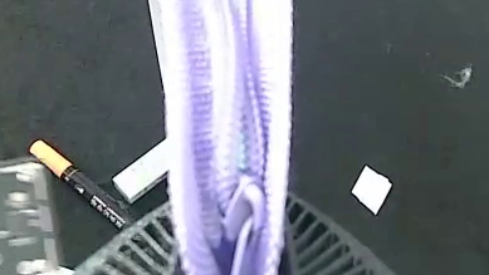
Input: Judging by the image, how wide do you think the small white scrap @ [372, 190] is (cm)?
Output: Somewhere near 2.2 cm.
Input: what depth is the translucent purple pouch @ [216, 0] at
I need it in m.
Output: Its depth is about 0.105 m.
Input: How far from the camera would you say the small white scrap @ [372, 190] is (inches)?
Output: Close to 13.9 in.
